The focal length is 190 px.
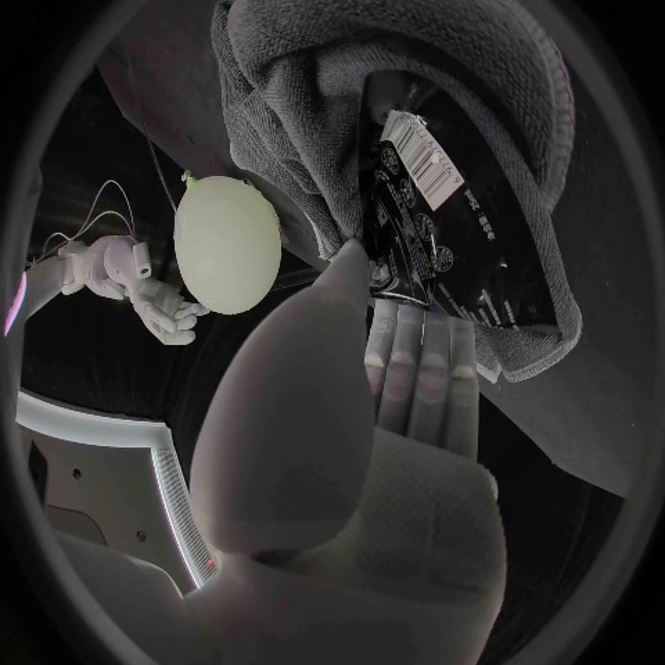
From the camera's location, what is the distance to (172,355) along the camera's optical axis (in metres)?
1.075

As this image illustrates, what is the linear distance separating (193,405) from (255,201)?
1.280 m

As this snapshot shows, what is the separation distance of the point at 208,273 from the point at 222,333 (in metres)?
0.941

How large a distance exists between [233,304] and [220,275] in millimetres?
43

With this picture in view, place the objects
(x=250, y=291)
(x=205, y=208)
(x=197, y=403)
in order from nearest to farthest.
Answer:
(x=205, y=208) → (x=250, y=291) → (x=197, y=403)

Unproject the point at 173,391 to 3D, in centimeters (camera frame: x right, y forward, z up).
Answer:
(-128.0, 115.6, -37.0)

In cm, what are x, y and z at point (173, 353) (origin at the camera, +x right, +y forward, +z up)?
(-117.3, 108.1, -12.1)

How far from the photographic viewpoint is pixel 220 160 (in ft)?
0.668

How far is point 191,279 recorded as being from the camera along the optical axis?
0.212m

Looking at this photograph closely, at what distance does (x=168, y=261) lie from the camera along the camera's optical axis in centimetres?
88.3

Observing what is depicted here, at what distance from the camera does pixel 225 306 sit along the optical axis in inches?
9.88

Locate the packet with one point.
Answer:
(431, 236)

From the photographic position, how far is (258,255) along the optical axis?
0.782 feet

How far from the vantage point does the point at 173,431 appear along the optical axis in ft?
3.642

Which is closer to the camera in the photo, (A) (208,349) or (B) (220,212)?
(B) (220,212)

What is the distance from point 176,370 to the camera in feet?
3.712

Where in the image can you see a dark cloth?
(320, 112)

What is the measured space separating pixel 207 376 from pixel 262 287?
1.035 metres
